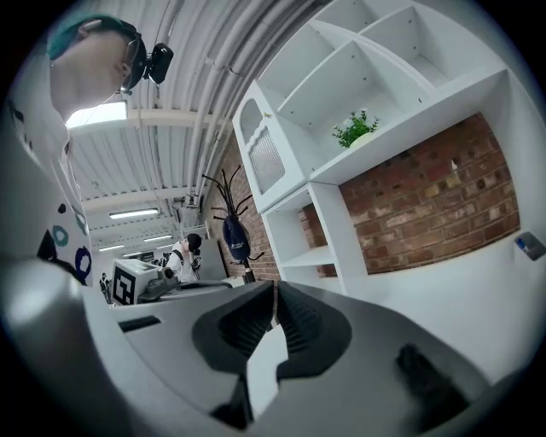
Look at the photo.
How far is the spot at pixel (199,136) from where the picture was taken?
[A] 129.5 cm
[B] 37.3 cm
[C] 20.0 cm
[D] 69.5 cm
[A]
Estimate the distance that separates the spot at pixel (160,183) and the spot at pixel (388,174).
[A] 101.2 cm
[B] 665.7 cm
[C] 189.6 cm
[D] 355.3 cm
[D]
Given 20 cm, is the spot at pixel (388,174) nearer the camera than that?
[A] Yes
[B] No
[B]
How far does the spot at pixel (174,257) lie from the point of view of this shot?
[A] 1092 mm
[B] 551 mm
[A]
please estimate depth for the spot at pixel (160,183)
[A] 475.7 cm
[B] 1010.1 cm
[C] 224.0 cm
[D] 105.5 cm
[C]
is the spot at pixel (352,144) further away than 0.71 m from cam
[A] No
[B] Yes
[A]
